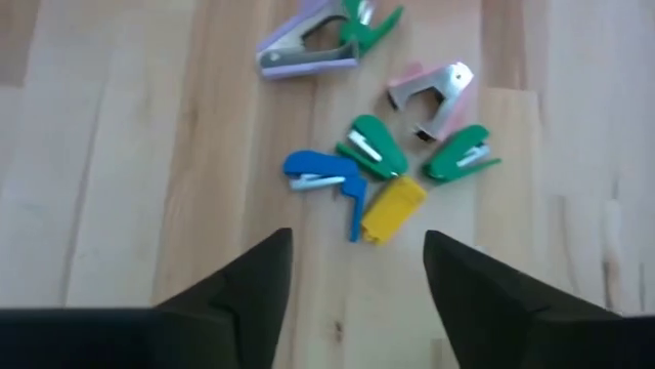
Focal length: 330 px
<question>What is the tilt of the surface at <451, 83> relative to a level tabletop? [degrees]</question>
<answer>12°</answer>
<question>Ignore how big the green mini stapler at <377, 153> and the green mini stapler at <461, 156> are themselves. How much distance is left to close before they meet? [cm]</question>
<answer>1.1cm</answer>
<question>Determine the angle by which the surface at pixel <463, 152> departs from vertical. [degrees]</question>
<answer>82°</answer>
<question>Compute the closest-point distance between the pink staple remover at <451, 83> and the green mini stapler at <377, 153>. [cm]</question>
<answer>1.0cm</answer>
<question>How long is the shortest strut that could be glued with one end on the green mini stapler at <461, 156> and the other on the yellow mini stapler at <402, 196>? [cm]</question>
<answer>1.0cm</answer>
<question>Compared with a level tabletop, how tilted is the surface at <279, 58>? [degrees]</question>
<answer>9°</answer>
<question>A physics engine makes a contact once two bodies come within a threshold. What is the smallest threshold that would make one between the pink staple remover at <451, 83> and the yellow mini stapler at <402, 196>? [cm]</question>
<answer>2.2cm</answer>
